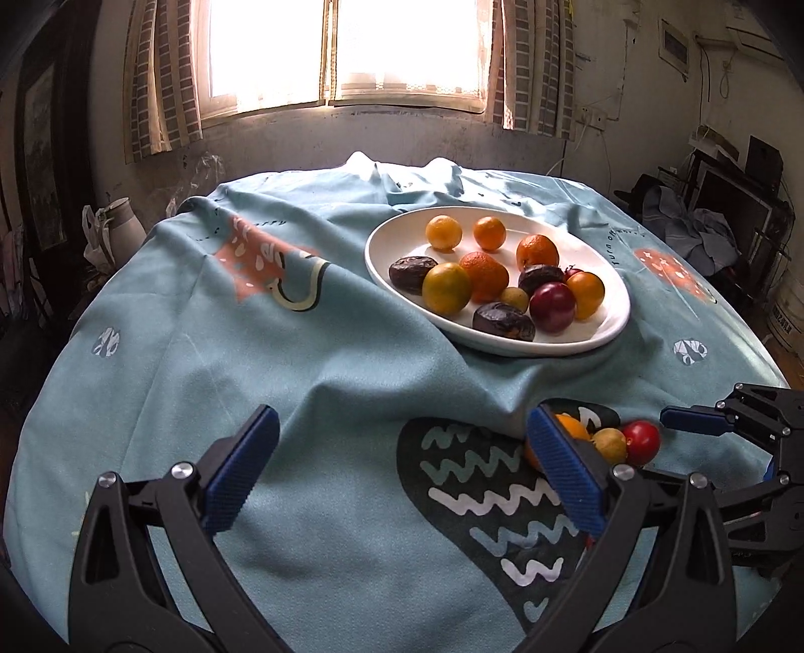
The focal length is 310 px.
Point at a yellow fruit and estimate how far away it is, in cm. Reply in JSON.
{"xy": [447, 284], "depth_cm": 21.9}
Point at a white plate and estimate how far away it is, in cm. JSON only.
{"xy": [400, 236], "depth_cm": 31.7}
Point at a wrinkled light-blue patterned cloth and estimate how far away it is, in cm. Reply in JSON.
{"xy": [397, 520], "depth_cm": 13.0}
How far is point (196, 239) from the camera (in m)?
0.312
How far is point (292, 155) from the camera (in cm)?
92.9
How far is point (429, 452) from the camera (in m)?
0.163
